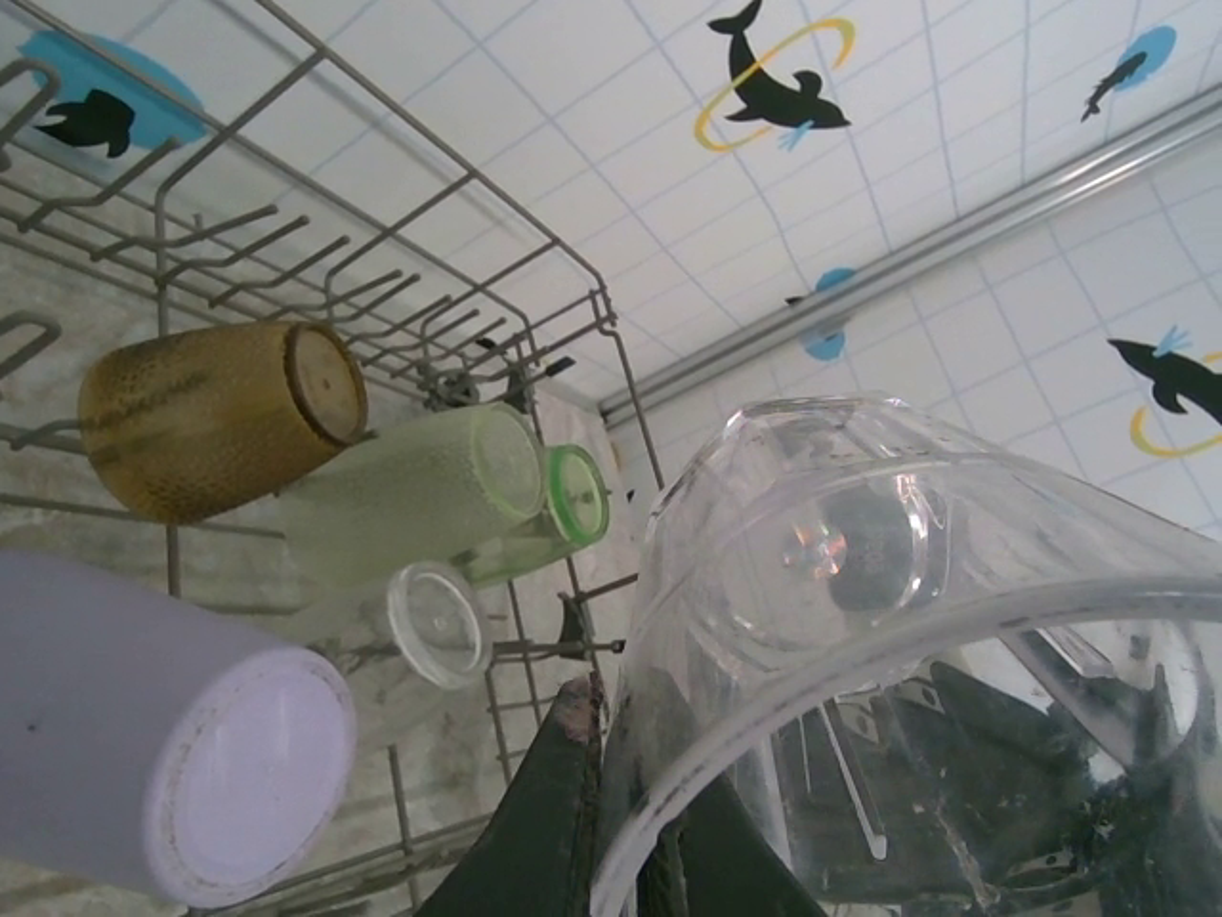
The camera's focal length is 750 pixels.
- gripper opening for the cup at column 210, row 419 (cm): 6.4
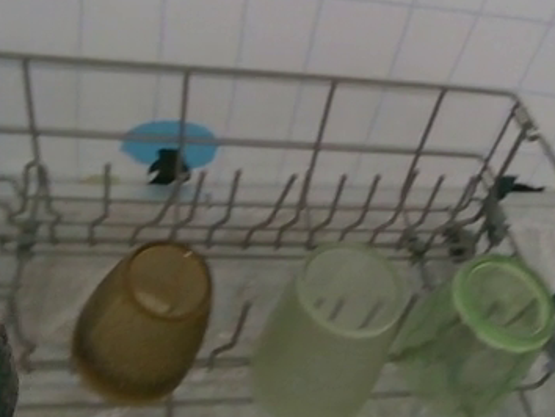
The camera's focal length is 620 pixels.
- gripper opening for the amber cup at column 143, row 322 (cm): 6.3
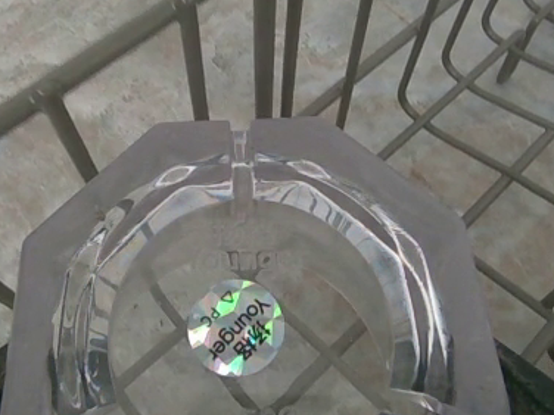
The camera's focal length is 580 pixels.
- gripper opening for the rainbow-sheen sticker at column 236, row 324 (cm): 1.5
